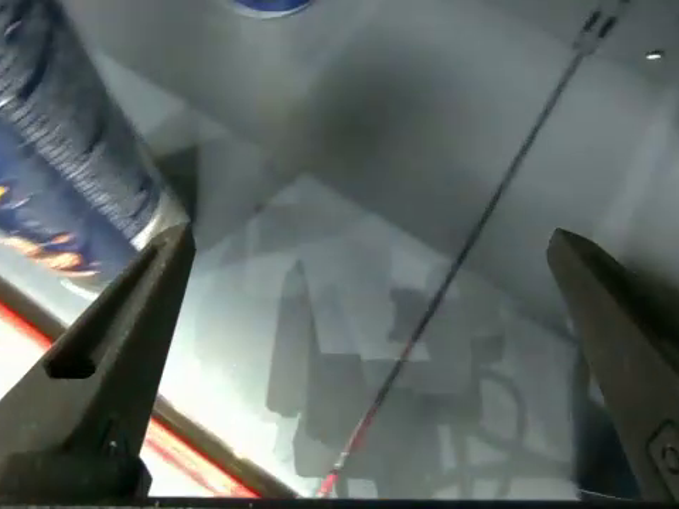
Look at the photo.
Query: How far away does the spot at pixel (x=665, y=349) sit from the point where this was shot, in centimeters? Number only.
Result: 8.1
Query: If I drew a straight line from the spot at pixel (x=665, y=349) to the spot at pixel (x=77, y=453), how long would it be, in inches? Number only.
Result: 3.8
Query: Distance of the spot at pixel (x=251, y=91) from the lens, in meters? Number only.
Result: 0.287
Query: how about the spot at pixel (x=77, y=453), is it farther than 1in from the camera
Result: yes
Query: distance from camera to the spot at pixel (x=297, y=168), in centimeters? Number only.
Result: 27.1
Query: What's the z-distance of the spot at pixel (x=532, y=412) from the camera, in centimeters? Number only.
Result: 22.6
